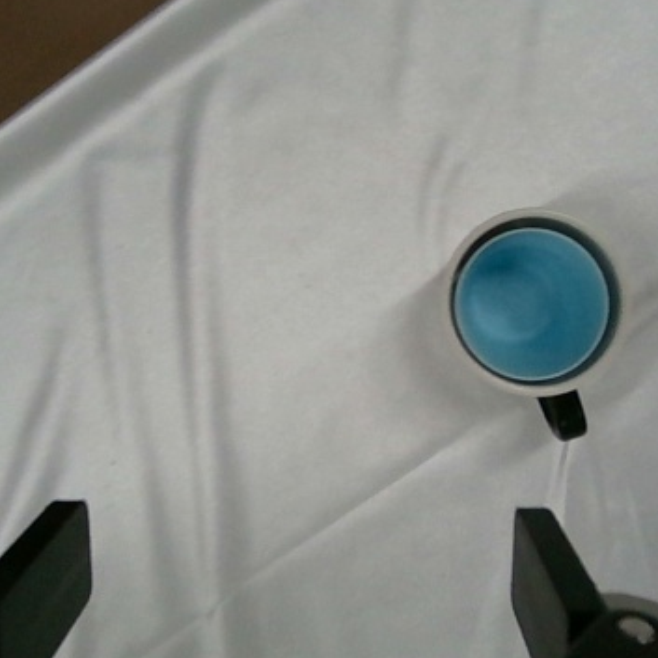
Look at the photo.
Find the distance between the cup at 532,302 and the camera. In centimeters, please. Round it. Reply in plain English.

The cup at 532,302 is at a depth of 37 centimeters.

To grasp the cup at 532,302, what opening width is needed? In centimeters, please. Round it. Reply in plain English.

To grasp the cup at 532,302, the gripper must open about 9 centimeters.

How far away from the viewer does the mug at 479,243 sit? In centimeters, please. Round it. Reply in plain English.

The camera is separated from the mug at 479,243 by 37 centimeters.

